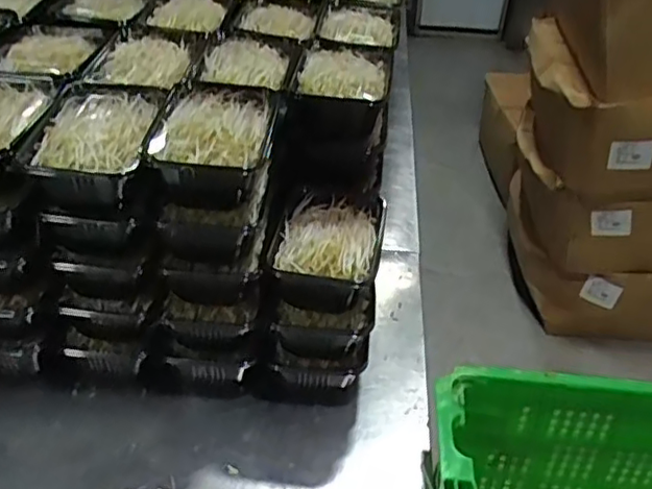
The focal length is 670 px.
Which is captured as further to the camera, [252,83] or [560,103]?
[560,103]

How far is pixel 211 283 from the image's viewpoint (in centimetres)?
72.3

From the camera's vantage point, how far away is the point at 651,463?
798 mm

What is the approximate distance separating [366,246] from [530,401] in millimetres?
259

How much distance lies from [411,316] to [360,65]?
348mm

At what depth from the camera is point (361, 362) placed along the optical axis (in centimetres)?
79.3

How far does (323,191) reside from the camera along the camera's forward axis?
2.706ft

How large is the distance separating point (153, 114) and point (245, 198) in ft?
0.473

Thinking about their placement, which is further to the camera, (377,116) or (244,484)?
(377,116)

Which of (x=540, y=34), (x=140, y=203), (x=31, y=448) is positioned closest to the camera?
(x=140, y=203)

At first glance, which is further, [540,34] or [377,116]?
[540,34]

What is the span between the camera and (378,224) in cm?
79.0

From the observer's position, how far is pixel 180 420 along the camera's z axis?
30.40 inches

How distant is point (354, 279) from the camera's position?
0.711m

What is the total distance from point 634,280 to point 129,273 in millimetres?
1629

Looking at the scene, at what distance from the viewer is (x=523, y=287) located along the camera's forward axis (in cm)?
218.8

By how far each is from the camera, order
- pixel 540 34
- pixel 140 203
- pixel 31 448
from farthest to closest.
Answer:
1. pixel 540 34
2. pixel 31 448
3. pixel 140 203

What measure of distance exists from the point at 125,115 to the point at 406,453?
19.03 inches

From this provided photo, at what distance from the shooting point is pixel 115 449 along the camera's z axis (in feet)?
2.408

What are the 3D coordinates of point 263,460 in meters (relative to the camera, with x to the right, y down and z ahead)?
(-0.068, 0.236, 0.729)

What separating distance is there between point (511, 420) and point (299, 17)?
62.7 centimetres

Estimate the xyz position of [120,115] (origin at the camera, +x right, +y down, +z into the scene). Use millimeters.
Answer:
(-219, -138, 712)

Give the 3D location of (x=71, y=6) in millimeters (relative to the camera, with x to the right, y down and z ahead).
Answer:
(-371, -346, 975)
